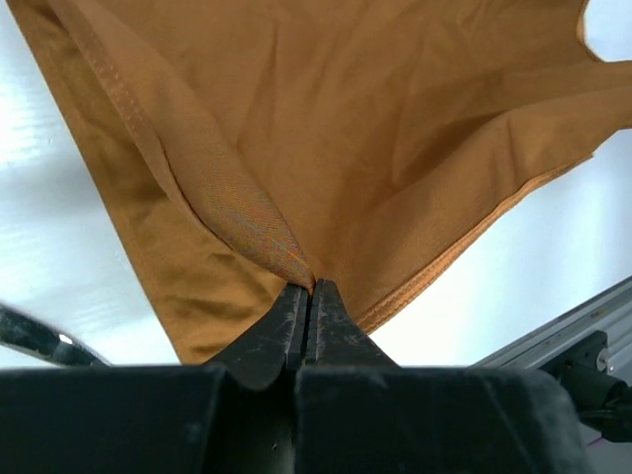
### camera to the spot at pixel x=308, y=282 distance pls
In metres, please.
It's about 0.135 m away.

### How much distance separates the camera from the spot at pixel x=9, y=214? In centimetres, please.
Roughly 22.1 cm.

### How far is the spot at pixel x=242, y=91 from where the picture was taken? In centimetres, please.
The spot at pixel x=242, y=91 sits about 26.7 cm away.

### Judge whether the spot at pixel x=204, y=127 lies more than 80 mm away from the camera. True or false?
True.

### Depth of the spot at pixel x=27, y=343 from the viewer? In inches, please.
It's about 9.2 in away.

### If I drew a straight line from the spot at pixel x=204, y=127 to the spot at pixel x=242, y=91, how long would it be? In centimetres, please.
Just about 8.6 cm.

